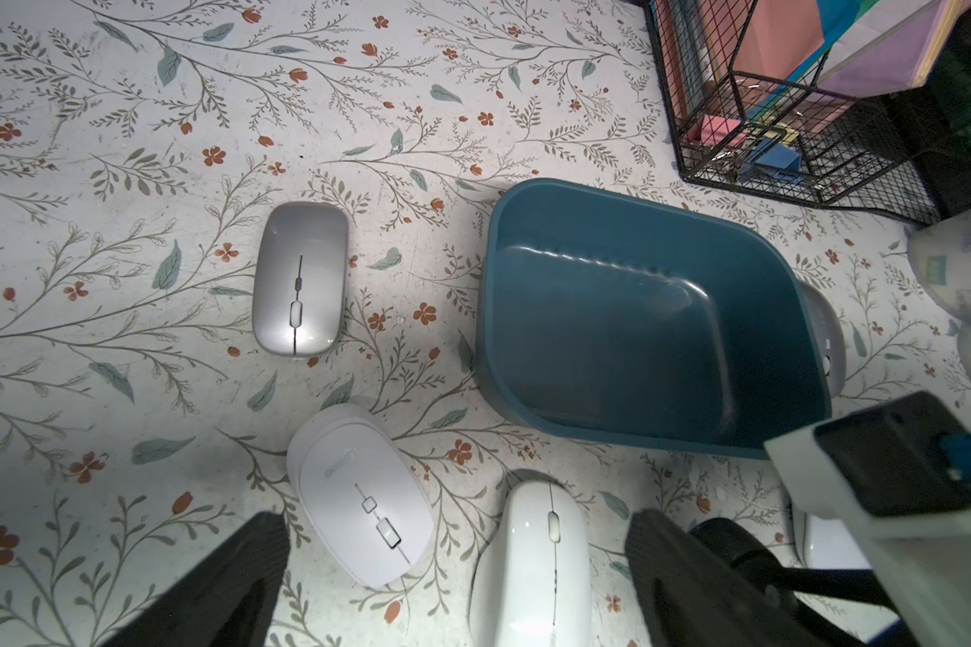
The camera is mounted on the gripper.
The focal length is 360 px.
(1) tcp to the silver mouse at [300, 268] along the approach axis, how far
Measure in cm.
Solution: Roughly 16 cm
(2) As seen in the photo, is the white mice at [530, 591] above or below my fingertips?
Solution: Below
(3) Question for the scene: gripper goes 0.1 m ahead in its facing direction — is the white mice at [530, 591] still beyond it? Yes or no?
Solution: No
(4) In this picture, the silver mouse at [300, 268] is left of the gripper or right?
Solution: Left
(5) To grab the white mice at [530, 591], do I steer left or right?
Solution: Right
